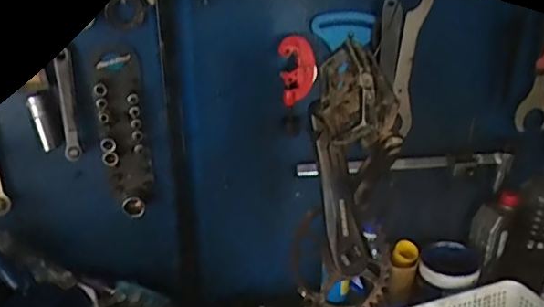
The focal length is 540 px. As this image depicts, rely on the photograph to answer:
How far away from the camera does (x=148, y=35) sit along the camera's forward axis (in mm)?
764

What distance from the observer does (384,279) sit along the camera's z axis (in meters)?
0.68

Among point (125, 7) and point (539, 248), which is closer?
point (125, 7)

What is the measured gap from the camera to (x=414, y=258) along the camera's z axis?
0.96m

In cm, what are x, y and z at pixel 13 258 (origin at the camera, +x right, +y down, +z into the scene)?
(-39.0, 15.7, 82.0)

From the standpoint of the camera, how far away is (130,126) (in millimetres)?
783

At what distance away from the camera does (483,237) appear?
3.238ft

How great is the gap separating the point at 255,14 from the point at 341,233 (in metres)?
0.34

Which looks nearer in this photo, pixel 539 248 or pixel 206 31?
pixel 206 31

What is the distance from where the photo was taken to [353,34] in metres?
0.84

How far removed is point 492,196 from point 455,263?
0.465ft

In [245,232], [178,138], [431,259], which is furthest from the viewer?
[431,259]

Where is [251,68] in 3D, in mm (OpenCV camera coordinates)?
(-31, -126, 808)

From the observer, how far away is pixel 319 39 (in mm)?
834

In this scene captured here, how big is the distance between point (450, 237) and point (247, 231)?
1.280ft

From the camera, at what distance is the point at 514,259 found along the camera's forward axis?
0.96 metres

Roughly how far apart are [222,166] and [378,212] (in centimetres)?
32.2

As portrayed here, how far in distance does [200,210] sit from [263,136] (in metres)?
0.16

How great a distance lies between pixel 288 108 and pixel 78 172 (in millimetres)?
328

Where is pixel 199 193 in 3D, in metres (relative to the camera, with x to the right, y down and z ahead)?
(-0.117, 0.064, 0.875)

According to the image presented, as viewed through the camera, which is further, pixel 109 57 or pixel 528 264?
pixel 528 264

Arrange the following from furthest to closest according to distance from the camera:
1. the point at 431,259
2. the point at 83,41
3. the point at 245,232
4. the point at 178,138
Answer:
the point at 431,259, the point at 245,232, the point at 178,138, the point at 83,41

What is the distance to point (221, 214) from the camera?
89.3 centimetres
